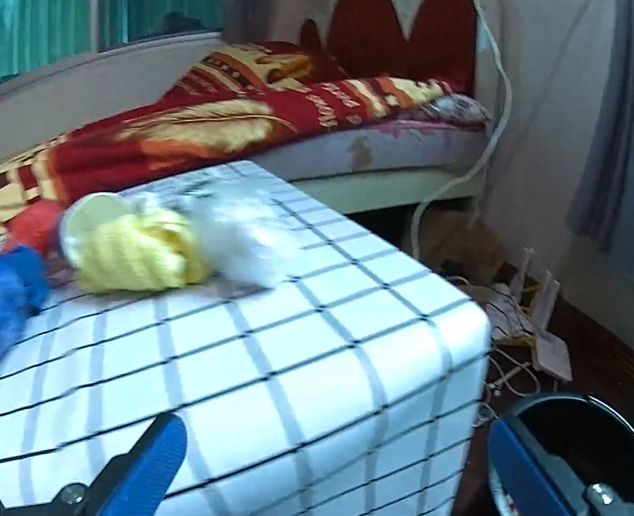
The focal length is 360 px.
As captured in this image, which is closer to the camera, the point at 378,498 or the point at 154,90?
the point at 378,498

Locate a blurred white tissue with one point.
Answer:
(245, 242)

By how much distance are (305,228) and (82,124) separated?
1.958 metres

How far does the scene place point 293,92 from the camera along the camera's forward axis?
2.381 feet

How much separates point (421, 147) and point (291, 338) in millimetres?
779

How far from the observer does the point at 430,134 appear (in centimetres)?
84.1

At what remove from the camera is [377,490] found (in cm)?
20.6

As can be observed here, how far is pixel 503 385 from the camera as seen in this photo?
67.4 centimetres

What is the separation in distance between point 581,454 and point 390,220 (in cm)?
81.0

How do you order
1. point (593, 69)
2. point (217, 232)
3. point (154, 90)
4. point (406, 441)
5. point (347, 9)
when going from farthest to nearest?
point (154, 90), point (347, 9), point (593, 69), point (217, 232), point (406, 441)

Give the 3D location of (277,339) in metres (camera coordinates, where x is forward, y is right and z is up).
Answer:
(0.191, -0.022, -0.044)

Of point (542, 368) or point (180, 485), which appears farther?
point (542, 368)

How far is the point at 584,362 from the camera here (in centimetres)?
71.0

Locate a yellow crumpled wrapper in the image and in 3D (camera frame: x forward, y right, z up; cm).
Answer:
(138, 248), at (21.9, -11.7, 1.0)

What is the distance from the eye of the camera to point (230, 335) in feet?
0.647

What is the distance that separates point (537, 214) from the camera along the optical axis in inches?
34.58

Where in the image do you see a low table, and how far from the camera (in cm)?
(286, 384), 16.3 cm

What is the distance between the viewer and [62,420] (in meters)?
0.140

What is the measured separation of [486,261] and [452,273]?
0.138 metres

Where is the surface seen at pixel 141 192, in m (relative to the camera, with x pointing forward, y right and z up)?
(0.513, -0.271, 0.110)
